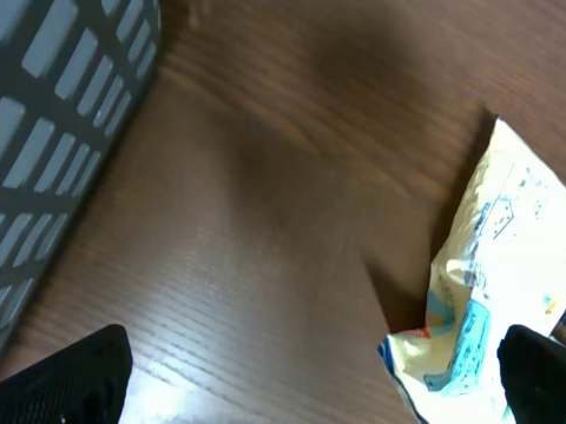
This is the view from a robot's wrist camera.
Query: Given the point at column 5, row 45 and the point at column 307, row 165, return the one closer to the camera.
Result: The point at column 5, row 45
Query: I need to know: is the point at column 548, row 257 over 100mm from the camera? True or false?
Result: True
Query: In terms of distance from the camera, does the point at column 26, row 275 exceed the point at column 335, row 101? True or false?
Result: False
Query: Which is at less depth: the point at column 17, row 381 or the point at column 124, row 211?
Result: The point at column 17, row 381
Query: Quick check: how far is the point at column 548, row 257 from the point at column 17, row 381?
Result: About 285mm
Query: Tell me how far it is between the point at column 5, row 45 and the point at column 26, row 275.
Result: About 127mm
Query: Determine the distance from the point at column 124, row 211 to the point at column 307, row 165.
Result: About 126mm
